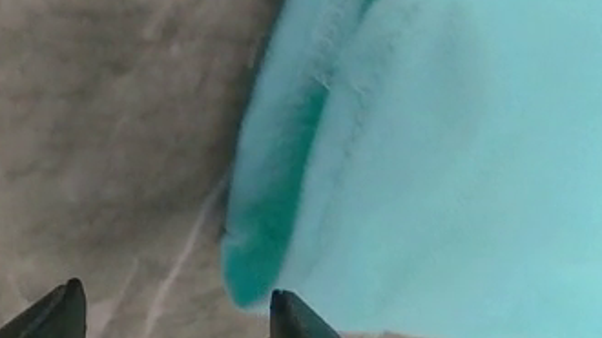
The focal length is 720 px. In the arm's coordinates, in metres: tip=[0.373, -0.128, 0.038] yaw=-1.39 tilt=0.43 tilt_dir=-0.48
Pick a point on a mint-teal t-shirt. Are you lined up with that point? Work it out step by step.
Mint-teal t-shirt: at (535, 105)
Where the gripper would land: (151, 239)
Error right in the image ≈ 0.096 m
Error up in the image ≈ 0.026 m
Image right, in the arm's axes = (cos(yaw), sin(yaw)) = (cos(-1.39), sin(-1.39)) = (0.180, -0.984)
Image up, in the arm's axes = (-sin(yaw), cos(yaw)) = (0.984, 0.180)
Move = error right · image right + error up · image up = 0.096 · (0.180, -0.984) + 0.026 · (0.984, 0.180) = (0.043, -0.090) m
Goal = tip + move = (0.373, -0.128) + (0.043, -0.090) = (0.416, -0.218) m
Length of the move = √(0.043² + (-0.090)²) = 0.100 m
Lined up (within 0.02 m)? 0.100 ≥ 0.02, so no
